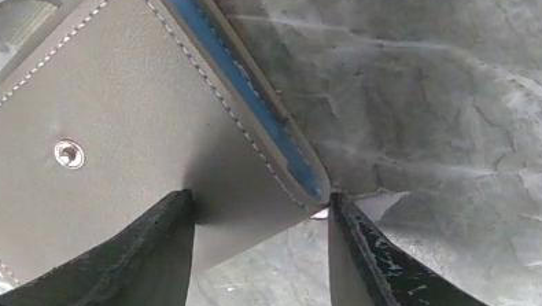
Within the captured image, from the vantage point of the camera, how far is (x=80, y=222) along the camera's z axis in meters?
0.166

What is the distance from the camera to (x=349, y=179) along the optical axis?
0.149 meters

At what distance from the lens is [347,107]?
142 millimetres

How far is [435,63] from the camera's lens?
129 mm

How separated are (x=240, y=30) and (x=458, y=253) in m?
0.076

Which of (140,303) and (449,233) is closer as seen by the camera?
(140,303)

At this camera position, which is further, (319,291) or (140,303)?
(319,291)

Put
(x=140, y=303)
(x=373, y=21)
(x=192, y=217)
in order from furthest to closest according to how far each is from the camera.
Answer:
(x=192, y=217)
(x=373, y=21)
(x=140, y=303)

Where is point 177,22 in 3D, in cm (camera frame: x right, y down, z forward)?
(-2.1, -2.9, 13.3)

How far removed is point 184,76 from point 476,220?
0.076 meters

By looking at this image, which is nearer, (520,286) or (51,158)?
(520,286)

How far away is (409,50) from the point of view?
0.429 feet

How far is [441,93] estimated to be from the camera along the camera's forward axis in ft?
0.431

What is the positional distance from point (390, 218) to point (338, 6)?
0.054 meters

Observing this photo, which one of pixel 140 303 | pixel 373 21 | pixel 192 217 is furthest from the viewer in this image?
pixel 192 217

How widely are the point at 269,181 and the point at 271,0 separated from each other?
43mm

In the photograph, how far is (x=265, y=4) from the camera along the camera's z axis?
14.2 cm

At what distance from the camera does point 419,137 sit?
137mm

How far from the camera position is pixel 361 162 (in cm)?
14.6

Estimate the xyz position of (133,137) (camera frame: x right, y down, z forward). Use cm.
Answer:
(-3.4, -0.4, 14.9)

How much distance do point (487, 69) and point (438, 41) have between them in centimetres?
1.2

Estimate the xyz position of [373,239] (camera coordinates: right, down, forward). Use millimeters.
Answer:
(19, 16, 110)

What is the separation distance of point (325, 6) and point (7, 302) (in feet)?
0.297
